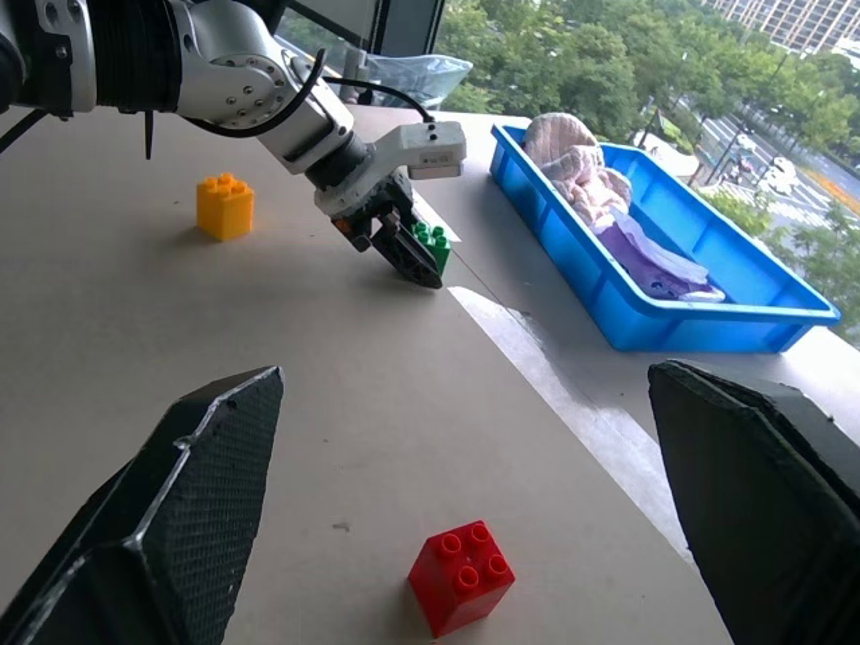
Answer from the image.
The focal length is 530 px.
If a cord tied at the lens exactly reached the yellow-orange cube at pixel (225, 198), would it be too short for the red cube at pixel (461, 577)?
A. no B. yes
A
Measured horizontally, which is nearer the left border of the photo: the yellow-orange cube at pixel (225, 198) or the red cube at pixel (461, 577)?
A. the red cube B. the yellow-orange cube
B
From the viewpoint of someone looking back toward the camera, is the yellow-orange cube at pixel (225, 198) on their left or right?
A. right B. left
A
In 'the yellow-orange cube at pixel (225, 198) is ___ the camera than the red cube at pixel (461, 577)', which phrase, farther from or closer to, would make the sentence right?
A. closer to B. farther from
B
